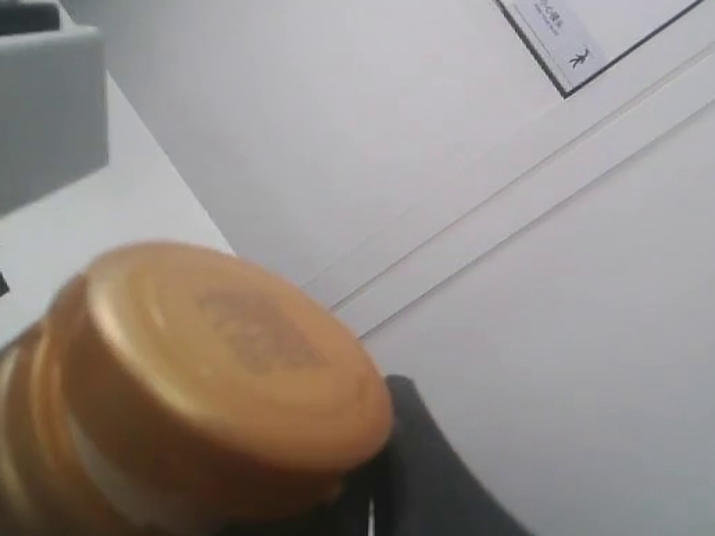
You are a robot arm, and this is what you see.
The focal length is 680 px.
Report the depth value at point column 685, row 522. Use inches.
Approximately 41.6 in.

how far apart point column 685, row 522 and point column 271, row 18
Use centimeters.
About 102.2 cm apart.

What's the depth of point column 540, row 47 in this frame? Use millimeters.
Depth: 1010 mm.

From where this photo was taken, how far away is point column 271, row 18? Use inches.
I'd say 43.6 in.

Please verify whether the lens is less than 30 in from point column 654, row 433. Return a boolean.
false

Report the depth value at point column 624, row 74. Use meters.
I'd say 0.985 m.

